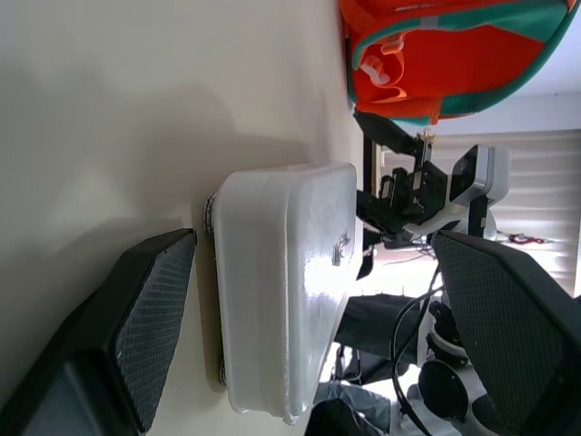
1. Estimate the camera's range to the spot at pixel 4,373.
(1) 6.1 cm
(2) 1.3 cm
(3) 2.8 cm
1
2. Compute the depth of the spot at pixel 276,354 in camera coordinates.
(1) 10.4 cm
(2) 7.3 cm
1
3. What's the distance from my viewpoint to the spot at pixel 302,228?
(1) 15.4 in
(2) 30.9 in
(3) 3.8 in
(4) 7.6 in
3
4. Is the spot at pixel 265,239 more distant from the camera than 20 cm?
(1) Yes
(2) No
2
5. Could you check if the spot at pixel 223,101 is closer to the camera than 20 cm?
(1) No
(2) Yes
2
